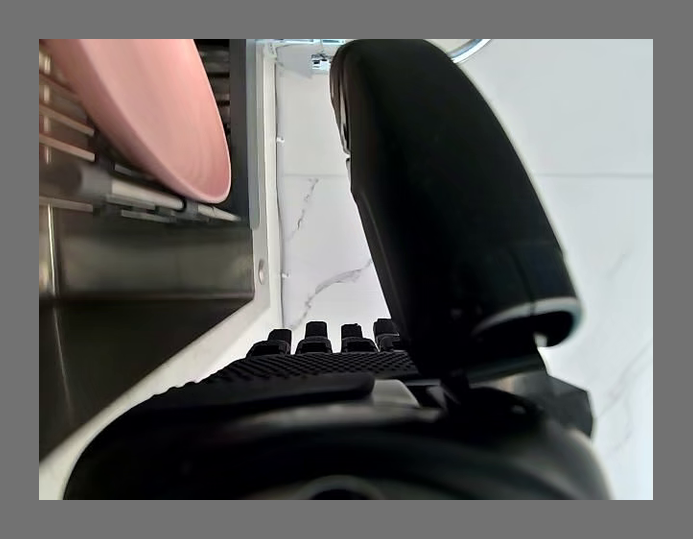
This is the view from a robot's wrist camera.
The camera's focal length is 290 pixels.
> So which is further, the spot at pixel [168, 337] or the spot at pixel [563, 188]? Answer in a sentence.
The spot at pixel [563, 188] is more distant.
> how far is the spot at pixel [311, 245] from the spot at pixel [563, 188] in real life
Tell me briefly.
Close to 40.4 cm.
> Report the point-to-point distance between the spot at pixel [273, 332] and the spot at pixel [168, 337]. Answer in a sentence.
The distance is about 13.3 cm.
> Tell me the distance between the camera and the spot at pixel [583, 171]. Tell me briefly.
45.1 cm from the camera.
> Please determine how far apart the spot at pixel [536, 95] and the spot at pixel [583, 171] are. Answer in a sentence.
It comes to 13.7 cm.
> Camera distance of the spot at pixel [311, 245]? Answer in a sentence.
The spot at pixel [311, 245] sits about 46.5 cm away.
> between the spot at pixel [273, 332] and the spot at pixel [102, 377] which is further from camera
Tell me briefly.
Looks like the spot at pixel [102, 377].
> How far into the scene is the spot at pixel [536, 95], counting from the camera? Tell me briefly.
Estimated at 44.8 cm.
